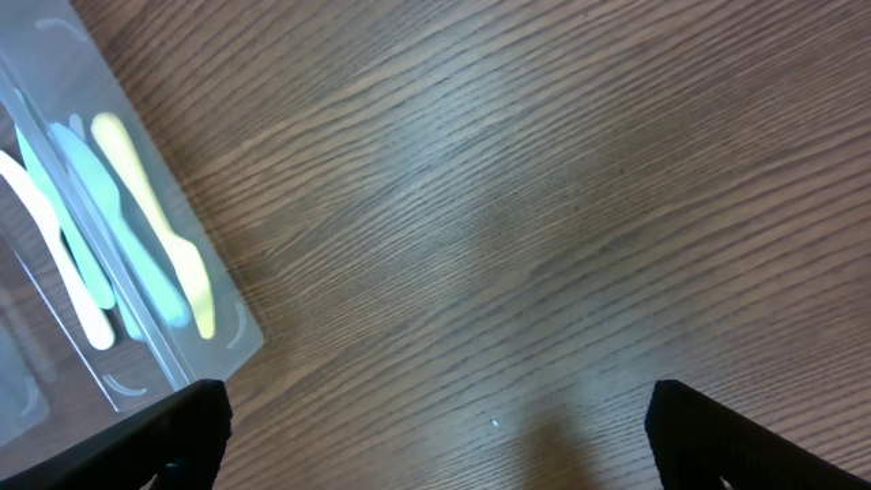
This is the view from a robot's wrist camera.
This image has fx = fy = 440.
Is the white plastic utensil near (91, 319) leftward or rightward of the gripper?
Left.
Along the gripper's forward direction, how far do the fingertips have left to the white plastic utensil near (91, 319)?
21.5 centimetres.
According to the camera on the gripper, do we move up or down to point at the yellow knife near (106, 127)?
Up.
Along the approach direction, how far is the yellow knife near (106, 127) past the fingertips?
23.8 centimetres.
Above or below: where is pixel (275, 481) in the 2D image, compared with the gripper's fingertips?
Below.
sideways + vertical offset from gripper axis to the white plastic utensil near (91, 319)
Left by 26.9 centimetres and down by 12.7 centimetres.
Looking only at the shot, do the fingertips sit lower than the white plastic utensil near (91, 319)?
Yes.
